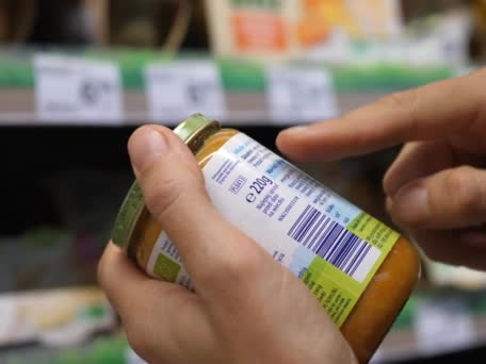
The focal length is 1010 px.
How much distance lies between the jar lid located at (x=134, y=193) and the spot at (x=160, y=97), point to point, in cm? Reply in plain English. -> Measured point to point, the jar lid located at (x=134, y=193) and the spot at (x=160, y=97) are 16.7 centimeters apart.
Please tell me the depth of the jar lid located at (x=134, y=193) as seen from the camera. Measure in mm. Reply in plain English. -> Measured from the camera, the jar lid located at (x=134, y=193) is 360 millimeters away.
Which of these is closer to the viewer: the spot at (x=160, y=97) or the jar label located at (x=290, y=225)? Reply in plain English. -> Checking the spot at (x=160, y=97) against the jar label located at (x=290, y=225), the one with less depth is the jar label located at (x=290, y=225).
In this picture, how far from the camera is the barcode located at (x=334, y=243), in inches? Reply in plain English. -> The estimated depth of the barcode located at (x=334, y=243) from the camera is 14.1 inches.
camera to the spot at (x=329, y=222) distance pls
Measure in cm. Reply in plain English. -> In this image, the depth of the spot at (x=329, y=222) is roughly 36.1 centimeters.
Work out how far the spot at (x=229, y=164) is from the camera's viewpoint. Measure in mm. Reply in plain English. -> The spot at (x=229, y=164) is at a depth of 358 millimeters.
